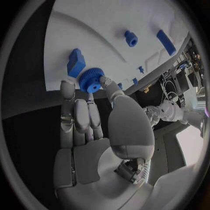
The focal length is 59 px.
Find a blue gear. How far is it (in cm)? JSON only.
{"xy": [90, 80], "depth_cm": 11.0}
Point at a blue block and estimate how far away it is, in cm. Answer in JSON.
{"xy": [76, 62], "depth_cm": 5.1}
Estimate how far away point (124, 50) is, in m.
0.08
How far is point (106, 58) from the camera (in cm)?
9.4
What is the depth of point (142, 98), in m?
2.27
